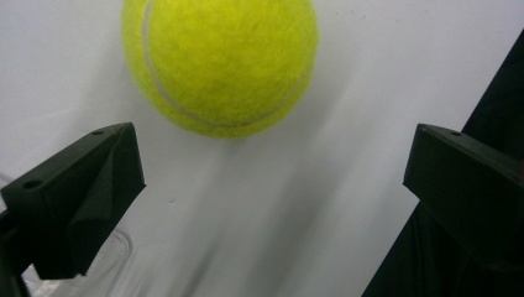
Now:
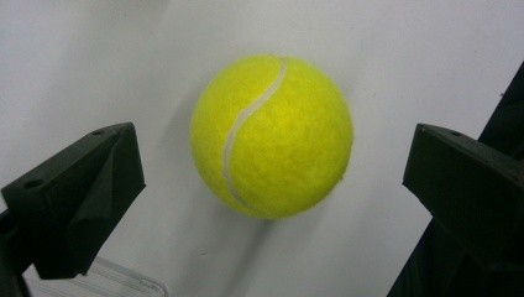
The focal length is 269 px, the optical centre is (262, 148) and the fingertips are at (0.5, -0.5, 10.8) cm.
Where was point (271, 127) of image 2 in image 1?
[192, 8]
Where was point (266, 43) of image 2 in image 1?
out of view
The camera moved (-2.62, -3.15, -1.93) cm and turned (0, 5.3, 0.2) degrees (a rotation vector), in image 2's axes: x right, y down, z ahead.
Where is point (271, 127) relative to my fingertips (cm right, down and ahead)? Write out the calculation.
Match in image 1: (192, 8)
Lens distortion: small
Corrected for the turn = (192, 8) rotated by (0, -5.3, -0.2) degrees = (164, 4)
Shift in y = 4 − 127 = -123 px
Pixels from centre = 4 − 148 = -144 px
Depth = (focal length × move down − pixels from centre × move ahead) / shift = (269 × (-3.15) − (-144) × (-1.93)) / (-123) = (-847.35 − 277.92) / (-123) = -1125.27 / (-123) = 9.1 cm
Right of the camera = (x − centre x) × depth / focal length = (271 − 262) × 9.1 / 269 = 0.3 cm
Down from the camera = (y − centre y) × depth / focal length = (127 − 148) × 9.1 / 269 = -0.7 cm
From the fingertips = (right, down, depth) − fingertips = (0.3, -0.7, 9.1) − (0.5, -0.5, 10.8) = (-0.2, -0.2, -1.7) cm
Between the fingers? yes
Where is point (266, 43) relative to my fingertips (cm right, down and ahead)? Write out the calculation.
Match in image 1: out of view, so can't triangulate
Depth by eye ≈ 14.3 cm
Right of the camera = (x − centre x) × depth / focal length = (266 − 262) × 14.3 / 269 = 0.2 cm
Down from the camera = (y − centre y) × depth / focal length = (43 − 148) × 14.3 / 269 = -5.6 cm
From the fingertips = (right, down, depth) − fingertips = (0.2, -5.6, 14.3) − (0.5, -0.5, 10.8) = (-0.3, -5.1, 3.5) cm
Between the fingers? no
